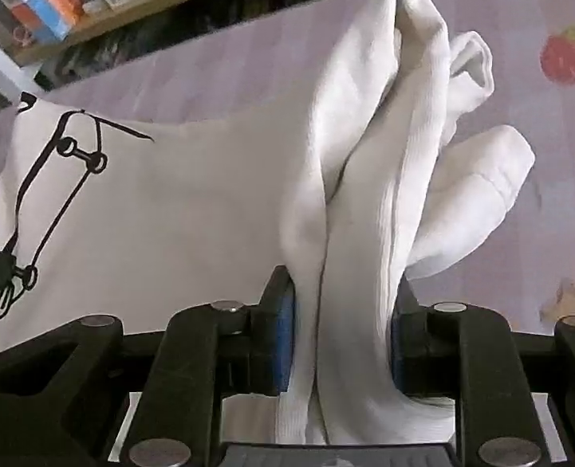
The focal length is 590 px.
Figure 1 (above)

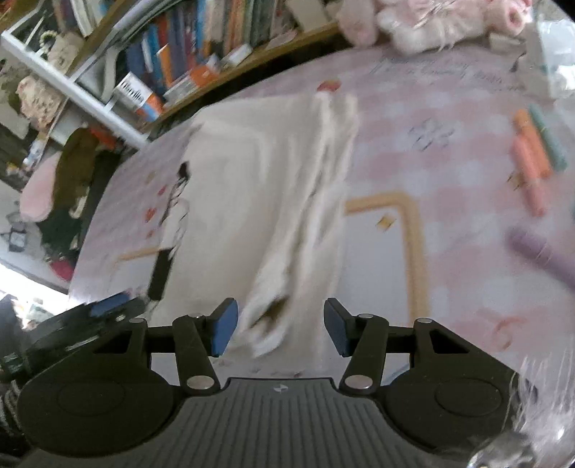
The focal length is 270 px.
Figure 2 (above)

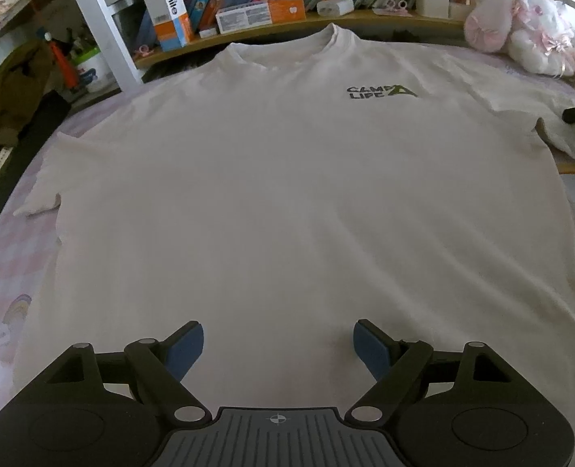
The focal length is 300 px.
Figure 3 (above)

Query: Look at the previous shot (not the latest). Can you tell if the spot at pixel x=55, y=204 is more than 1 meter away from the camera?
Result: no
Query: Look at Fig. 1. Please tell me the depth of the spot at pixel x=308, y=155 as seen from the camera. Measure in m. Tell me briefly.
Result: The depth is 0.136 meters.
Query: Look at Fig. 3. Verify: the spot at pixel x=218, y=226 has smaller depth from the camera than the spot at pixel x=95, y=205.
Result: yes
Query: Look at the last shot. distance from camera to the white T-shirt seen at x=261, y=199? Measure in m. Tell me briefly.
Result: Roughly 0.230 meters from the viewpoint.
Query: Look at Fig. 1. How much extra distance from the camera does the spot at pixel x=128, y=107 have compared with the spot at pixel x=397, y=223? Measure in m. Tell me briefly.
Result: The gap is 0.340 meters.
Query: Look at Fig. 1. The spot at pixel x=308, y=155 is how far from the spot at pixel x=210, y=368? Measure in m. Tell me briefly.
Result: They're about 0.069 meters apart.
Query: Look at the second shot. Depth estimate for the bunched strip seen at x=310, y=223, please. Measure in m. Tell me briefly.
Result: I'd estimate 0.248 meters.
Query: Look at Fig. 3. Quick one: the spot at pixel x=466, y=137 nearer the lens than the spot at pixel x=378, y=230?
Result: no
